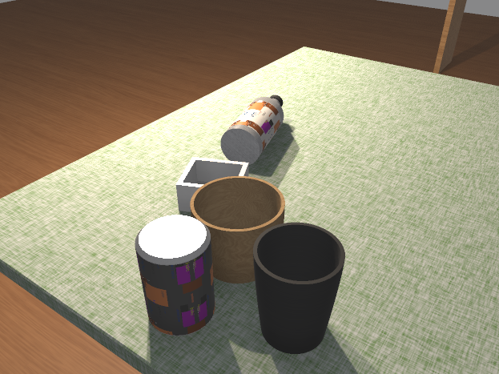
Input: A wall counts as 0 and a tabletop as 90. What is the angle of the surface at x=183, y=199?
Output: 0°
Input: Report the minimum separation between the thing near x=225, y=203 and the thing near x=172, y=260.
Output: 15 mm
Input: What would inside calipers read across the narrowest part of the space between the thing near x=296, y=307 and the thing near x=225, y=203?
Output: 28 mm
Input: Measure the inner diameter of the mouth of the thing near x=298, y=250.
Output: 79 mm
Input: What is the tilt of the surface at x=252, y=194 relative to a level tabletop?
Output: 89°
